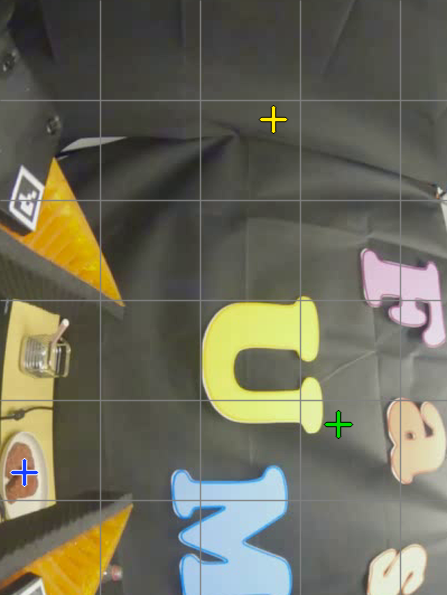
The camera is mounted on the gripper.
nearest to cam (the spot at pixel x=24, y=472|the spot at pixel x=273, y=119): spot at pixel x=24, y=472
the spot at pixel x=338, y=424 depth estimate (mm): 831
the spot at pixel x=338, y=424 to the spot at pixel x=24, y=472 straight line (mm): 854
